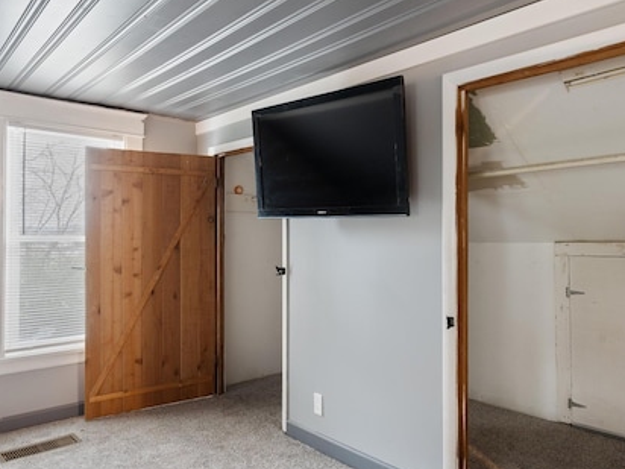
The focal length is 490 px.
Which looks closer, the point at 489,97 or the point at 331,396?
the point at 489,97

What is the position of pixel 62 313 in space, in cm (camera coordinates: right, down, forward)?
(-180, 57, 373)

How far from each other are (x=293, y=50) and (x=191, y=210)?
6.16 ft

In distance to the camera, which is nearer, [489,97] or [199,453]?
[489,97]

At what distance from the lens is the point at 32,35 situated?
8.00 ft

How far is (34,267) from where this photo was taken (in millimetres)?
3608

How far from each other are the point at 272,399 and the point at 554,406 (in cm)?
213

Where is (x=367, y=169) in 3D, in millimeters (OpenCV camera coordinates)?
(283, -328, 2447)

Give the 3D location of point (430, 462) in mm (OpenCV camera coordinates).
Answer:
(582, 1118, 2389)

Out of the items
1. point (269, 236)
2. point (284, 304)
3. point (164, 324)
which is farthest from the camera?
point (269, 236)

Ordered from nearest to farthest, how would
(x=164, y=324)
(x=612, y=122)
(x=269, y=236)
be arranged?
(x=612, y=122) < (x=164, y=324) < (x=269, y=236)

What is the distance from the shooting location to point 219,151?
13.1ft

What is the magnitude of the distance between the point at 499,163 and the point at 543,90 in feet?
2.11

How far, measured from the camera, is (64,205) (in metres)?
3.71

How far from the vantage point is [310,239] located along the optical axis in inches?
123

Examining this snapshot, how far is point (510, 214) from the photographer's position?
3.30m

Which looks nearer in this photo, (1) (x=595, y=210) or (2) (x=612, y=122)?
(2) (x=612, y=122)

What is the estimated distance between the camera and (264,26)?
2.23 m

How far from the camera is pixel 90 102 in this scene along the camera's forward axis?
3753 millimetres

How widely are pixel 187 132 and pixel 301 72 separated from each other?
5.64 feet

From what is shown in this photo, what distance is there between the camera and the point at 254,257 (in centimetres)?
468

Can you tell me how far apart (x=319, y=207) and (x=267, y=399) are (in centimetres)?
200

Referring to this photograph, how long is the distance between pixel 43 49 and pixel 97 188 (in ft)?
3.88
